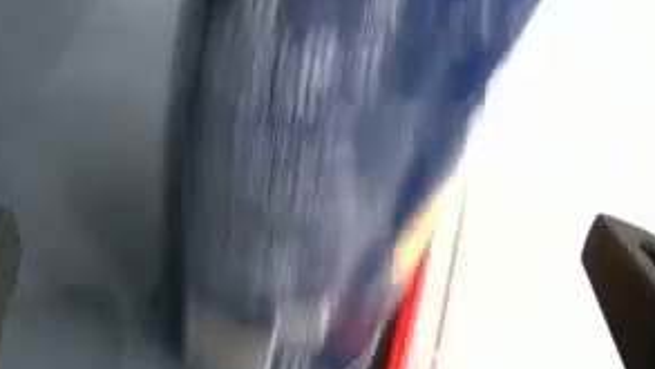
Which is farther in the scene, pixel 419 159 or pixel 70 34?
pixel 70 34

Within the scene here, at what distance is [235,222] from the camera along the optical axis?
136 millimetres

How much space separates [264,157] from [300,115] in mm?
11

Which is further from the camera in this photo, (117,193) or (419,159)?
(117,193)

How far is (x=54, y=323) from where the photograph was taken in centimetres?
20.1

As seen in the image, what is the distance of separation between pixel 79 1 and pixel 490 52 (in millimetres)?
204

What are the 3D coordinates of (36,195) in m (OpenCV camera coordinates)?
(-0.092, 0.004, 0.225)

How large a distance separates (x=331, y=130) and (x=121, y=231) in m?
0.124

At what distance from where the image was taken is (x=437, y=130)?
0.126 m

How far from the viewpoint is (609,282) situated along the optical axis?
12.3cm

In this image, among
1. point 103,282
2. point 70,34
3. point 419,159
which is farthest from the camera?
point 70,34

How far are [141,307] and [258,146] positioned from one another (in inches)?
4.21

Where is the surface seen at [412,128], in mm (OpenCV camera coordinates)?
(13, -9, 123)

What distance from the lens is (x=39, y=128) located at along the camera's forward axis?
0.786 ft

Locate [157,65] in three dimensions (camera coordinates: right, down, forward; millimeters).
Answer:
(-61, -41, 261)

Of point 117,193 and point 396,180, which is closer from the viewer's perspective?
point 396,180

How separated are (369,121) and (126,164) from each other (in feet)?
0.452

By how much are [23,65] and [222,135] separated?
16.5 cm

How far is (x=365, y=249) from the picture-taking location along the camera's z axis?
0.145m

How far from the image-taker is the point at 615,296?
120 mm

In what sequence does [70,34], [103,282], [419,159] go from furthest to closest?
1. [70,34]
2. [103,282]
3. [419,159]

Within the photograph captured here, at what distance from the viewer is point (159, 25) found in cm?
27.3

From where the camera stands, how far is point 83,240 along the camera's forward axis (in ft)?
0.714
